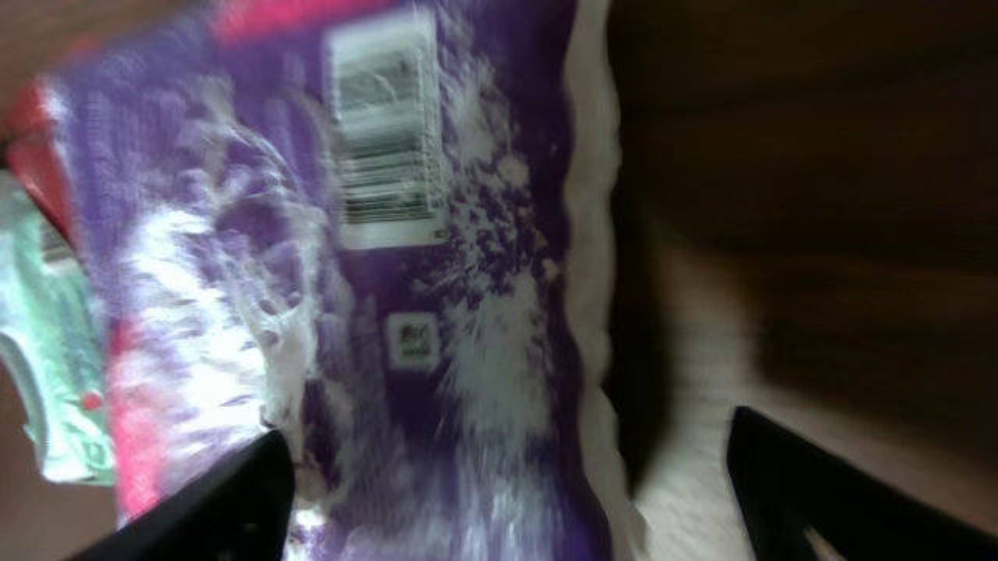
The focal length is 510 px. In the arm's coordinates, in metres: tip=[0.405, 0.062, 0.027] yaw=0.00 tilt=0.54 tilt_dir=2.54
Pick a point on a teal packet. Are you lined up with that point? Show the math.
Teal packet: at (50, 337)
Going straight down, the gripper lands at: (493, 464)
Error right in the picture ≈ -0.157 m
Error up in the picture ≈ 0.006 m
Picture right, in the arm's axes = (cos(yaw), sin(yaw)) = (cos(0.00), sin(0.00)) = (1.000, 0.000)
Picture up, in the arm's axes = (-sin(yaw), cos(yaw)) = (0.000, 1.000)
Move = error right · picture right + error up · picture up = -0.157 · (1.000, 0.000) + 0.006 · (0.000, 1.000) = (-0.157, 0.006) m
Target = tip + move = (0.405, 0.062) + (-0.157, 0.006) = (0.248, 0.068) m
Length of the move = √((-0.157)² + 0.006²) = 0.157 m
Lined up (within 0.02 m)? 0.157 ≥ 0.02, so no
